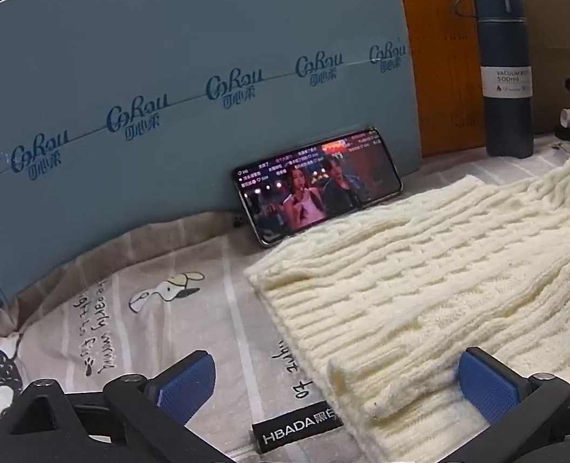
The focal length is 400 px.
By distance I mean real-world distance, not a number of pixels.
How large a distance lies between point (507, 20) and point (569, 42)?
20.5 cm

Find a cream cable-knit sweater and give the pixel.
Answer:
[471,285]

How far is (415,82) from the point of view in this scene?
1.481ft

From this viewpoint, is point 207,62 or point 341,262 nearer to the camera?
point 341,262

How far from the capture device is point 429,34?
17.02 inches

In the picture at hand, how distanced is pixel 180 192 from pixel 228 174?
45 mm

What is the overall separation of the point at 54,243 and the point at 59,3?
190 mm

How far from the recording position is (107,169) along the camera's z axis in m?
0.30

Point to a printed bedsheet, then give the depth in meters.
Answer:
(131,317), 0.257 meters

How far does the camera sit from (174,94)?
0.31m

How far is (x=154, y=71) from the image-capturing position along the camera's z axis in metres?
0.29

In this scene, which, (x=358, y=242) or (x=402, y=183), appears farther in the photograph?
(x=402, y=183)

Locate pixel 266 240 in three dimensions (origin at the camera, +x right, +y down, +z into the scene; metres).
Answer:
(-0.015, 0.008, 0.332)

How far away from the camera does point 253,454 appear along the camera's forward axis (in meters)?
0.15

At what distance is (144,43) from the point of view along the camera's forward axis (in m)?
0.28

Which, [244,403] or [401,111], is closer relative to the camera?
[244,403]

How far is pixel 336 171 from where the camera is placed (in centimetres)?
36.7

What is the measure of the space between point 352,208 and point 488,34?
0.27 metres

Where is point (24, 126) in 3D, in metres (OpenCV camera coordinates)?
(-0.203, -0.083, 0.257)
